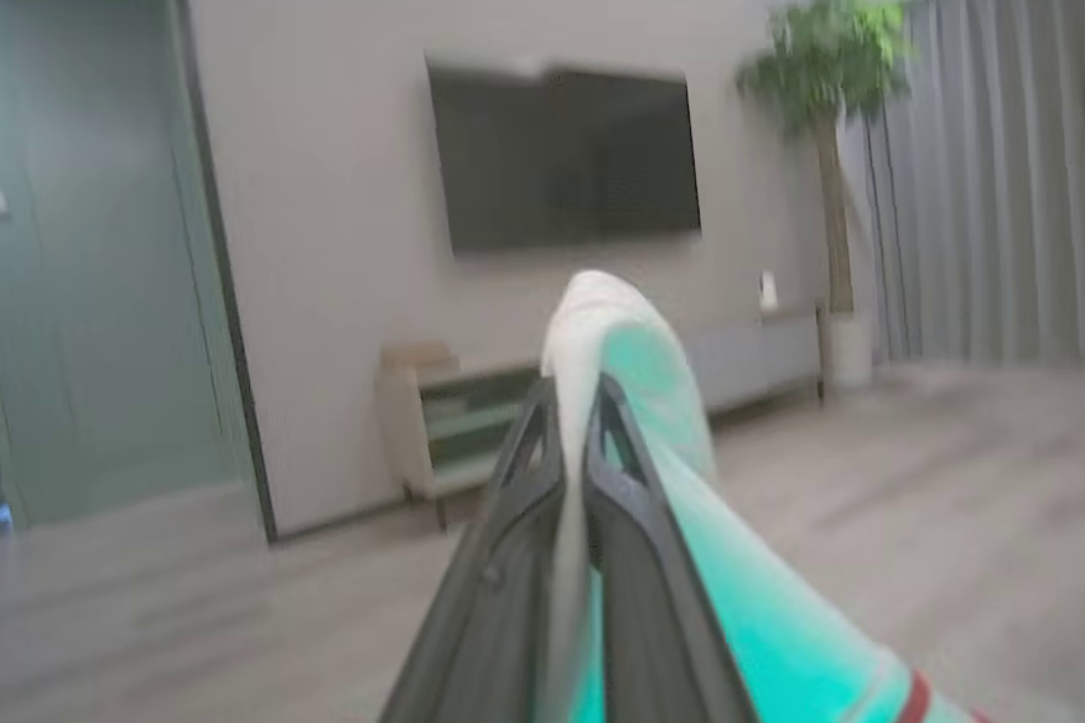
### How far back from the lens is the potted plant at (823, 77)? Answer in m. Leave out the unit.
2.841

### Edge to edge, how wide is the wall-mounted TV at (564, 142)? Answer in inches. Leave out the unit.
27.0

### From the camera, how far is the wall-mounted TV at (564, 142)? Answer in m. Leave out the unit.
2.403

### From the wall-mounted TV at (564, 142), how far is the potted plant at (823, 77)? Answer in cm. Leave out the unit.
136.6

